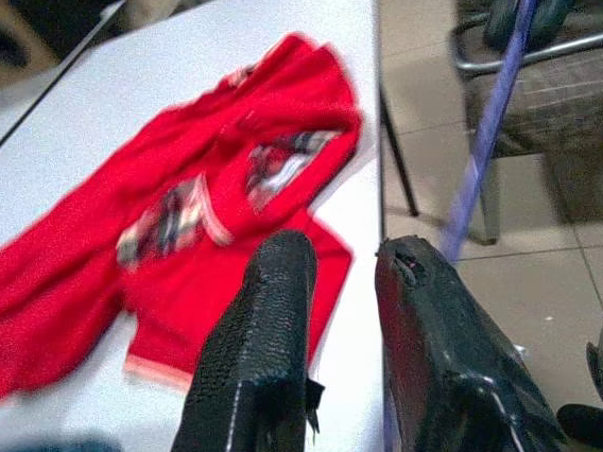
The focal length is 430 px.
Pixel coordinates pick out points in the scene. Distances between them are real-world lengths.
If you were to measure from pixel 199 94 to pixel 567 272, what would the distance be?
33.60 inches

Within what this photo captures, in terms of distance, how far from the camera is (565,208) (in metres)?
1.039

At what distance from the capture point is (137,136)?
553 millimetres

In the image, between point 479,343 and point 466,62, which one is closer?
point 479,343

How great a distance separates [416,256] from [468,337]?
0.021m

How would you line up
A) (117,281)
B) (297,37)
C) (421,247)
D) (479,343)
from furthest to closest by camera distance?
(297,37) > (117,281) > (421,247) > (479,343)

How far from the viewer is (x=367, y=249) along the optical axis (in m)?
0.316

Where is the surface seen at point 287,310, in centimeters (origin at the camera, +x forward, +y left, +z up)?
(6.8, 0.2, -1.3)

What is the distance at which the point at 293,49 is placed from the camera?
549mm

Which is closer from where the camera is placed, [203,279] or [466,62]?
[203,279]

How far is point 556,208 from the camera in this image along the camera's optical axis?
1046 millimetres

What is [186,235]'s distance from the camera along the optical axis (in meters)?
0.393

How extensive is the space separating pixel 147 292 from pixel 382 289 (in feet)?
0.992

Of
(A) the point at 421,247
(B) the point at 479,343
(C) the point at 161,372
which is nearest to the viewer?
(B) the point at 479,343

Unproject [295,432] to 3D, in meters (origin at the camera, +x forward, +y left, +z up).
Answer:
(0.063, 0.001, -0.030)

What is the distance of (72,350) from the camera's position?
1.136 feet

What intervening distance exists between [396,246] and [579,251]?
1066 millimetres

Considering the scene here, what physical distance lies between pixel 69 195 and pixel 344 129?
0.351 m

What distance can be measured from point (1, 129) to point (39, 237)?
48.9 centimetres

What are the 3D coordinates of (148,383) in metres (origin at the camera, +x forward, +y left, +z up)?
(0.315, 0.111, -0.114)

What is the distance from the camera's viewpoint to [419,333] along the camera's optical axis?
0.065 metres

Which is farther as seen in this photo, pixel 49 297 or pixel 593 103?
pixel 593 103

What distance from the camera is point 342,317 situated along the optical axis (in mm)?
288
